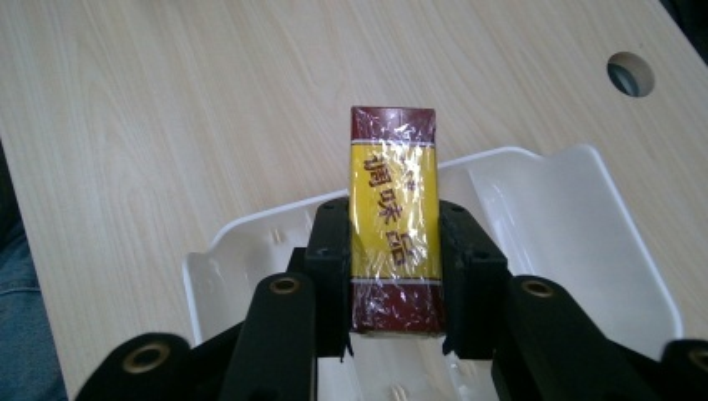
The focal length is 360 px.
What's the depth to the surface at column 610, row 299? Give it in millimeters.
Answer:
Close to 223 millimeters.
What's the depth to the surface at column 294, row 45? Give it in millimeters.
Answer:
Close to 310 millimeters.
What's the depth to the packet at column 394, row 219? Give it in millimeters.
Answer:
Close to 93 millimeters.
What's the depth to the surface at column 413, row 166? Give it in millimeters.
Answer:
Close to 98 millimeters.
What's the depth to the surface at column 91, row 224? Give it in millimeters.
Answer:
Close to 254 millimeters.
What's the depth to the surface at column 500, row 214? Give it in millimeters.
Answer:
Close to 285 millimeters.
